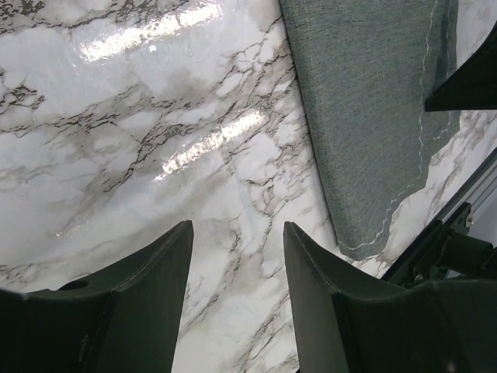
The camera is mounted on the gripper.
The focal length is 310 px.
Q1. You're trying to reach the stitched grey cloth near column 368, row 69. Move left or right?
A1. right

Q2. Forward distance along the tool axis, fingertips to the stitched grey cloth?
A2. approx. 187 millimeters

